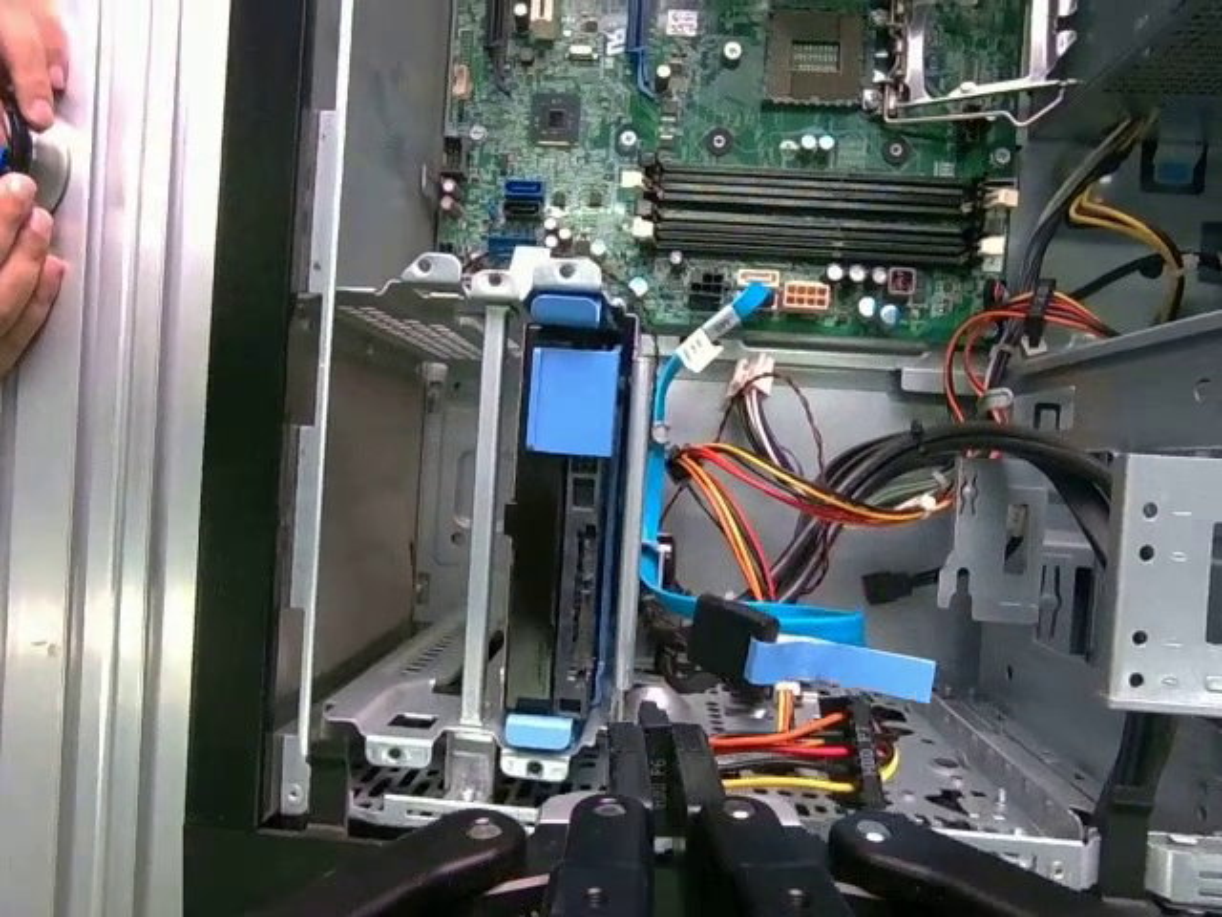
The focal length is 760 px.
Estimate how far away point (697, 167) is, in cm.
32.6
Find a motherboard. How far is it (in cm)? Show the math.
Pixel: (707, 148)
Endpoints: (446, 164), (1013, 172)
Size in pixels = sqrt((1013 - 446)^2 + (172 - 164)^2) = 567 px
Physical size: about 24.6 cm
Distance = focal length * physical size / size in pixels = 760 * 24.6 / 567 = 33.0 cm
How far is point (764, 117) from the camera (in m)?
0.330
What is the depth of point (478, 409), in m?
0.352
